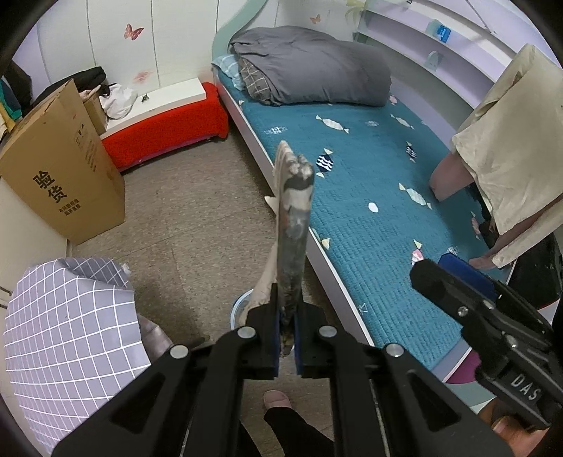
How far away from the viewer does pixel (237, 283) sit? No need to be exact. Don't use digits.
Ninety-seven centimetres
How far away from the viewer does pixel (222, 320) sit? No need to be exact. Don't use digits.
Eighty-nine centimetres
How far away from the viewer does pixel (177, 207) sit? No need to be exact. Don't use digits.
One hundred eleven centimetres
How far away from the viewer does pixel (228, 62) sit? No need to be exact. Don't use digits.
One hundred centimetres
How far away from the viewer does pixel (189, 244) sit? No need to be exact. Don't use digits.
One hundred three centimetres
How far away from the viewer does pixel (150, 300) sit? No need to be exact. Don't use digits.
Eighty-seven centimetres
